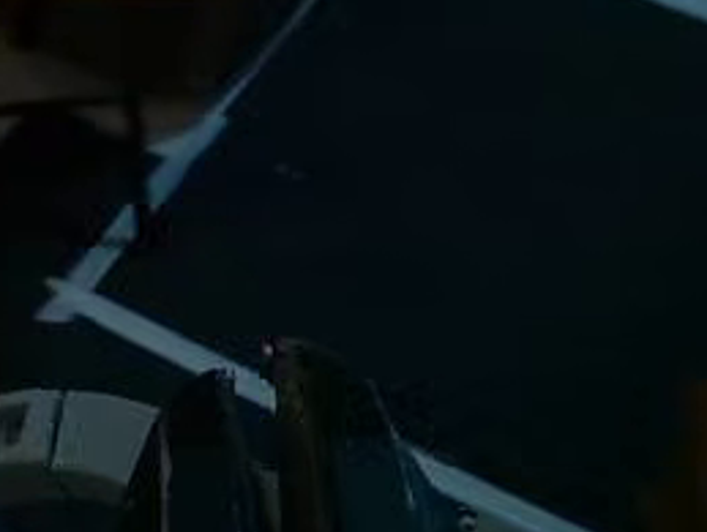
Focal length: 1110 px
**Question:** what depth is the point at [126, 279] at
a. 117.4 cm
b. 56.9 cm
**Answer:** a. 117.4 cm

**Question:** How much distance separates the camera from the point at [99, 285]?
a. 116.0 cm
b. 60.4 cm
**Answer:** a. 116.0 cm

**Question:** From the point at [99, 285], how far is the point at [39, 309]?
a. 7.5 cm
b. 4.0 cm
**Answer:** a. 7.5 cm

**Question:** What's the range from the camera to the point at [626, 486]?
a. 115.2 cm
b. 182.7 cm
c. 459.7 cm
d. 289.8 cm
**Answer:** a. 115.2 cm

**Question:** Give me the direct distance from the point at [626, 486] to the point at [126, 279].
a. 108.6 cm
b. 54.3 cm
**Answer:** b. 54.3 cm

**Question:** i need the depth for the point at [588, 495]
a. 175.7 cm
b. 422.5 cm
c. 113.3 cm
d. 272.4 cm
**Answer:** c. 113.3 cm

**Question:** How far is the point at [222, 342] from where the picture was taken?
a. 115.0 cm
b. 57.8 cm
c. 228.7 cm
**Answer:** a. 115.0 cm

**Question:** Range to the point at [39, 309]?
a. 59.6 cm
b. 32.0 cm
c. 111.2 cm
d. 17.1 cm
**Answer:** c. 111.2 cm

